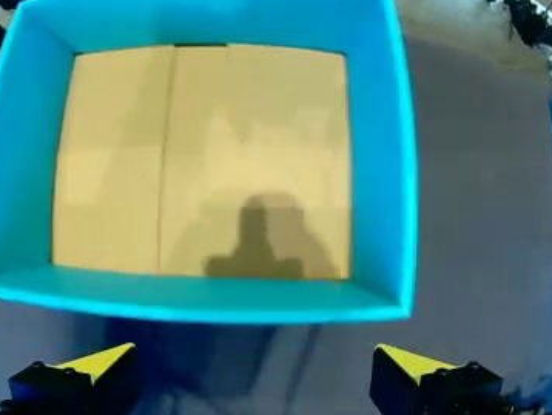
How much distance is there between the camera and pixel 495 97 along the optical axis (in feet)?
1.308

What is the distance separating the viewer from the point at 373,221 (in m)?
0.293

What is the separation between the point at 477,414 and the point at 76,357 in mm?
430

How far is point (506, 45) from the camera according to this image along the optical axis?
134.4 cm

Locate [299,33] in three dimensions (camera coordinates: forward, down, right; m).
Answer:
(0.334, -0.199, 0.029)

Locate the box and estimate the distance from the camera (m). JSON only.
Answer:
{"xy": [191, 296], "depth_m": 0.247}

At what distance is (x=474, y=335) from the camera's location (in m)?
0.371

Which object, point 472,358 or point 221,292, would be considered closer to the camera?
point 221,292

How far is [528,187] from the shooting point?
1.291 ft

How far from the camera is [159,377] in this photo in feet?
1.098

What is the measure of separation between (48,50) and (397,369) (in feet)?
1.414

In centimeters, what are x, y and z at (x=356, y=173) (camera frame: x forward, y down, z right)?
(34.4, -3.7, 8.7)

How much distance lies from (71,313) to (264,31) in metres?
0.409

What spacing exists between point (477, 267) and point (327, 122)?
276 mm

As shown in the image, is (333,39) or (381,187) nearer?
(381,187)

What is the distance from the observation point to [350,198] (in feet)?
1.185

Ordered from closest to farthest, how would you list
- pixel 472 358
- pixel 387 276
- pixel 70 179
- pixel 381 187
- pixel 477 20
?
1. pixel 387 276
2. pixel 381 187
3. pixel 70 179
4. pixel 472 358
5. pixel 477 20

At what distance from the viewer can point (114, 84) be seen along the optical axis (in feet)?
1.139
